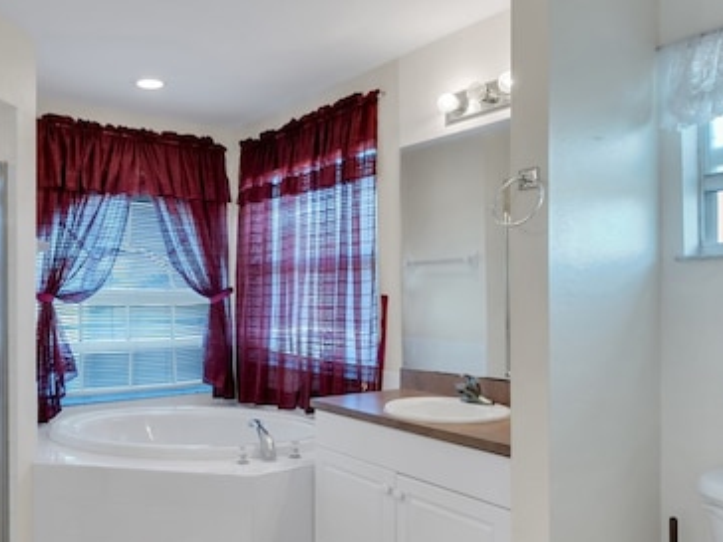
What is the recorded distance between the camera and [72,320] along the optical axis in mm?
3479

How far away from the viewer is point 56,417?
3222 millimetres

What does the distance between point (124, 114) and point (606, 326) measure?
2964 millimetres

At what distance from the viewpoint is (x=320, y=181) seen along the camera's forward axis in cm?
338

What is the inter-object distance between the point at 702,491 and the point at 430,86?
1920mm

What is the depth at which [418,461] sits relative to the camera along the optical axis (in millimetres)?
2127

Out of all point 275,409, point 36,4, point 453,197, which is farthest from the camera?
point 275,409

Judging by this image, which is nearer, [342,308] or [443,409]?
[443,409]

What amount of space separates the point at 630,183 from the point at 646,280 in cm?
31

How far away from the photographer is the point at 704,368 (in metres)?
2.03

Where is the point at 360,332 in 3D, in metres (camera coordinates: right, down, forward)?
(-0.02, 0.31, 3.15)

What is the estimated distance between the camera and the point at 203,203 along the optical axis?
12.7ft

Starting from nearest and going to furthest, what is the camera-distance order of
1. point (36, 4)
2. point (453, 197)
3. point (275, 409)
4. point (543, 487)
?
point (543, 487) → point (36, 4) → point (453, 197) → point (275, 409)

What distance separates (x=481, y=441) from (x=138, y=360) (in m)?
2.54

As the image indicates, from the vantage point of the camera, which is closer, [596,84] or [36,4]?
[596,84]

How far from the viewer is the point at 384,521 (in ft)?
7.40

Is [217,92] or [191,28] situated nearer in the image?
[191,28]

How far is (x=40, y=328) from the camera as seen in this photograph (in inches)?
128

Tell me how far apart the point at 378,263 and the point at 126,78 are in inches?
63.2

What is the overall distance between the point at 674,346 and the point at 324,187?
6.09ft

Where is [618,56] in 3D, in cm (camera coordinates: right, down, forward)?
(75, -64, 200)

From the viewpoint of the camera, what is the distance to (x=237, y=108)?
3.67 meters

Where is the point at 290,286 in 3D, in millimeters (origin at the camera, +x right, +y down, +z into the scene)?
(-420, 92, 3536)
